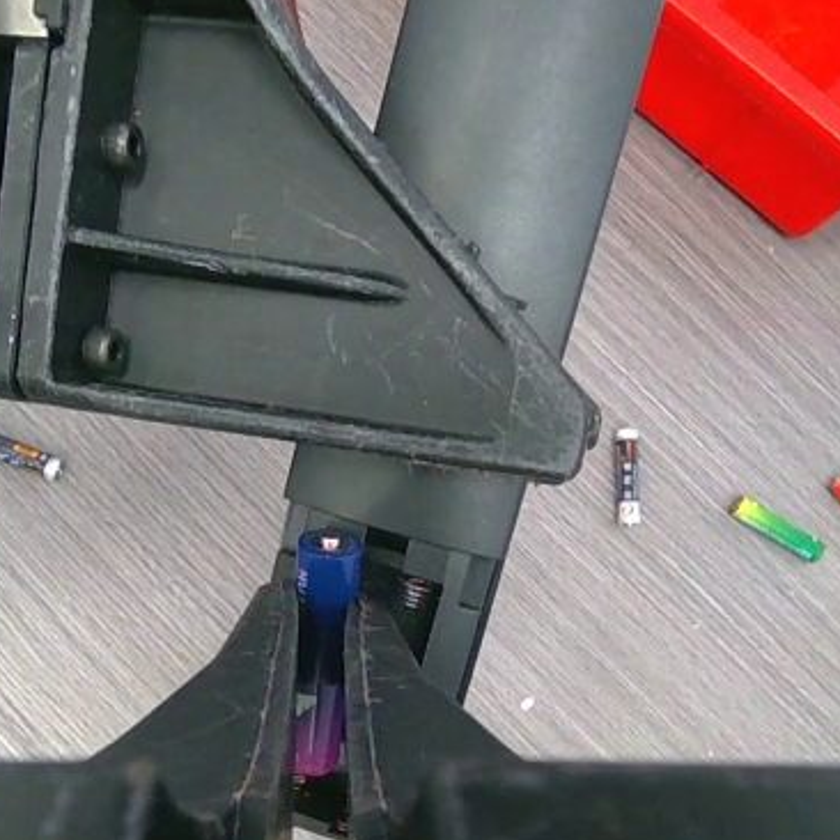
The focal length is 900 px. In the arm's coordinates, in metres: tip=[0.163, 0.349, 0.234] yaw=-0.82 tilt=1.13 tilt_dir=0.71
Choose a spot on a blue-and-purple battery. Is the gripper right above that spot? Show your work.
Blue-and-purple battery: pixel (327, 586)
Spot straight below the gripper: (321, 612)
Offset right in the image ≈ 0.000 m
Offset up in the image ≈ 0.003 m
Image right, in the arm's axes = (cos(yaw), sin(yaw)) = (cos(-0.82), sin(-0.82)) = (0.682, -0.731)
Image up, in the arm's axes = (-sin(yaw), cos(yaw)) = (0.731, 0.682)
Move = offset right · image right + offset up · image up = 0.000 · (0.682, -0.731) + 0.003 · (0.731, 0.682) = (0.002, 0.002) m
Target = tip + move = (0.163, 0.349) + (0.002, 0.002) = (0.165, 0.351) m
Length of the move = √(0.002² + 0.002²) = 0.003 m
Lined up (within 0.02 m)? 0.003 < 0.02, so yes
